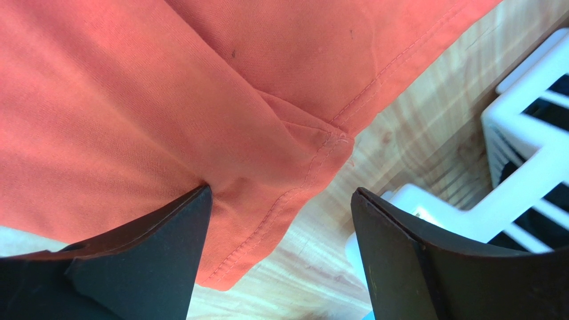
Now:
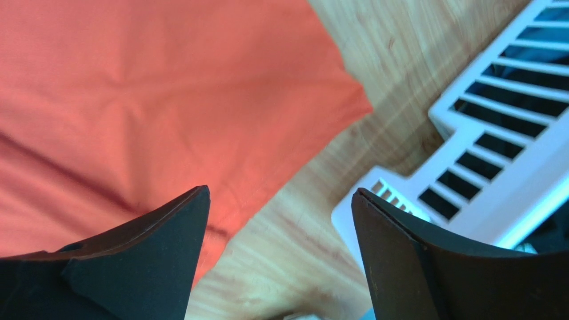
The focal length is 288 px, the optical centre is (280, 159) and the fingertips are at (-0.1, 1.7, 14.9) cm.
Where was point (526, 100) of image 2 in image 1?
out of view
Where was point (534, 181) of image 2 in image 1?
out of view
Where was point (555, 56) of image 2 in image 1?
out of view
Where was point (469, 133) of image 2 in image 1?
[560, 153]
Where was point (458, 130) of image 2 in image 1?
[545, 149]
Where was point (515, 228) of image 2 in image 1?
out of view
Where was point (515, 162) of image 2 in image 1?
out of view
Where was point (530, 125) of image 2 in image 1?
out of view
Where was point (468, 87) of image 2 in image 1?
[553, 83]
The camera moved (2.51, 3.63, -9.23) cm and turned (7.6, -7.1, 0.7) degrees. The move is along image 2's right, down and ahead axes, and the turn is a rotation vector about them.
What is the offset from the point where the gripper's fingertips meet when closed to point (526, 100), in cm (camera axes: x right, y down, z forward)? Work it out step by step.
Same point in image 1: out of view, so can't triangulate
Estimated depth ≈ 21.4 cm
Right of the camera ≈ 18.6 cm
Down from the camera ≈ -4.4 cm
From the fingertips = (right, down, depth) − fingertips = (18.6, -4.4, 21.4) − (-0.1, 1.7, 14.9) = (18.7, -6.1, 6.5) cm
Would closing now pinch that exact spot? no
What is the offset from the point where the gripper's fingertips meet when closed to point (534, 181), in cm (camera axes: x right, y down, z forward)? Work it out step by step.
Same point in image 1: out of view, so can't triangulate
Estimated depth ≈ 17.5 cm
Right of the camera ≈ 15.7 cm
Down from the camera ≈ 1.4 cm
From the fingertips = (right, down, depth) − fingertips = (15.7, 1.4, 17.5) − (-0.1, 1.7, 14.9) = (15.8, -0.3, 2.6) cm
Would closing now pinch that exact spot? no
